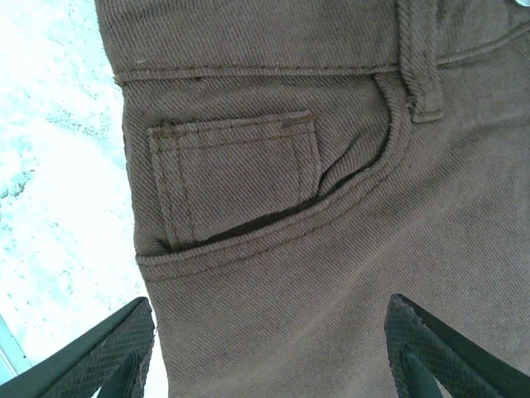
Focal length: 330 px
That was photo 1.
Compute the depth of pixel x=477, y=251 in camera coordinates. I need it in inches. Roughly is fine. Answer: 6 inches
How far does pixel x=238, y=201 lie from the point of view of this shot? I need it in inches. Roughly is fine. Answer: 5 inches
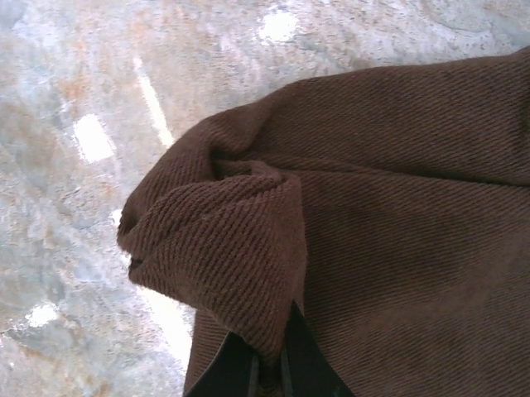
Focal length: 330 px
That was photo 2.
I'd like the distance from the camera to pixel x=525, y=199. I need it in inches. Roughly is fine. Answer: 4 inches
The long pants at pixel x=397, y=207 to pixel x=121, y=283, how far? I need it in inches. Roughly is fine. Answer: 4 inches
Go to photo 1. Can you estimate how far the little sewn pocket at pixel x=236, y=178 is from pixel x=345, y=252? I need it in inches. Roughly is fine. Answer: 2 inches
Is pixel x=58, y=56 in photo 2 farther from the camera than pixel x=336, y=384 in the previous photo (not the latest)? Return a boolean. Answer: false
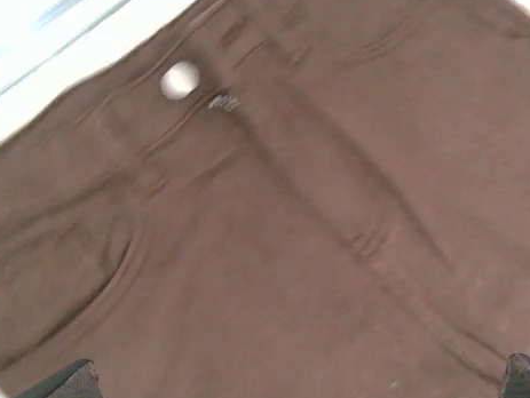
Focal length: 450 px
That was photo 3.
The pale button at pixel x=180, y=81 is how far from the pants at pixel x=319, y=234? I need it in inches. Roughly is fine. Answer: 5 inches
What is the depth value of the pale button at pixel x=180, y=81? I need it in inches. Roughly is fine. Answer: 11 inches
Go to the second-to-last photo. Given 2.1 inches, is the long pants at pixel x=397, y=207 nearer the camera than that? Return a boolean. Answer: false
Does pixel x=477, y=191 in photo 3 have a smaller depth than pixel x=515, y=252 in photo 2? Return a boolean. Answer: false
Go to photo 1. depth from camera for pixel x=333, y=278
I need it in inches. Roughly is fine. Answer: 6 inches
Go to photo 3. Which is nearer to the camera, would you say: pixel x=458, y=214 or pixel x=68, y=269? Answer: pixel x=68, y=269
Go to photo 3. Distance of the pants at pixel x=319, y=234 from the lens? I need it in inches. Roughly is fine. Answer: 11 inches
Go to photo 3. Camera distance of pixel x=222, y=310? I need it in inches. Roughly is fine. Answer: 10 inches
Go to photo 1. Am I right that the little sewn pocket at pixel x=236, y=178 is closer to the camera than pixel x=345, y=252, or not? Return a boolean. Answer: true
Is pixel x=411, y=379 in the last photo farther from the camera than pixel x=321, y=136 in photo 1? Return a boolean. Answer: true
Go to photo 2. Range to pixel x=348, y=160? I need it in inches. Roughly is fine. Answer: 4 inches
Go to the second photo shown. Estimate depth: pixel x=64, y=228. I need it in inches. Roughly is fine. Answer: 5 inches
